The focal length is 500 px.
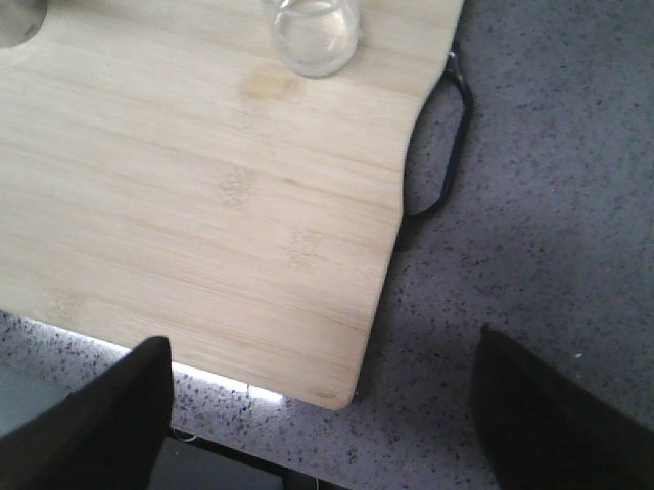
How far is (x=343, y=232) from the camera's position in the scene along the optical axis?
246 mm

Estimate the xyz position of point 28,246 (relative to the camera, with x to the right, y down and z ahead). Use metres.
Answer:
(-0.147, 0.006, 0.246)

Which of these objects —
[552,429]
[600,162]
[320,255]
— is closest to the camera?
[552,429]

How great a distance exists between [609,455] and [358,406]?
0.630 ft

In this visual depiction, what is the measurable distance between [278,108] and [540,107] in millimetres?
141

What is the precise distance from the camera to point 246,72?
0.259 m

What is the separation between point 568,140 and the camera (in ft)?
0.884

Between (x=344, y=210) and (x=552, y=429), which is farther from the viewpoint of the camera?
(x=344, y=210)

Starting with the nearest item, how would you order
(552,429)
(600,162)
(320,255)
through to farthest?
(552,429)
(320,255)
(600,162)

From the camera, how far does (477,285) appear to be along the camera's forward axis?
0.259 m

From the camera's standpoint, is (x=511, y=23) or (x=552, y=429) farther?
(x=511, y=23)

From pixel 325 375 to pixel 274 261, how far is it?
59mm

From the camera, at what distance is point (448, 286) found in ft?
0.849

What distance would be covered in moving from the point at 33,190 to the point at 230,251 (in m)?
0.103

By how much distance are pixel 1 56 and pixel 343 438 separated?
0.262m

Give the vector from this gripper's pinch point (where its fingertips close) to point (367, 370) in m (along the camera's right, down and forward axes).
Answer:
(0.018, 0.037, 0.136)

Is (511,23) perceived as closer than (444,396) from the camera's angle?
No

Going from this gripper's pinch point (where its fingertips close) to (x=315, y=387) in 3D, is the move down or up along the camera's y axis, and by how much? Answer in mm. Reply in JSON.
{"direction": "down", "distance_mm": 40}

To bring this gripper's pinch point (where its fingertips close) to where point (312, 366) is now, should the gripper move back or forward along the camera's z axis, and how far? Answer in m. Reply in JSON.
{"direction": "forward", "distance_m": 0.119}

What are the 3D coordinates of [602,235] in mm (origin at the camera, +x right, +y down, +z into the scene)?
(141, 1, 262)

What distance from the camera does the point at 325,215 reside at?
0.810 ft

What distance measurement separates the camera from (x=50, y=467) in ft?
0.218

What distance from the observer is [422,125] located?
10.67 inches

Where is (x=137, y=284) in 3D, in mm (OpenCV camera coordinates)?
(-93, 24, 243)

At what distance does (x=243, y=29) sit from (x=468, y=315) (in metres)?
0.189

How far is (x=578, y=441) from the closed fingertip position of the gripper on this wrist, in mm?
56

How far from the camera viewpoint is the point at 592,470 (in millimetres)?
71
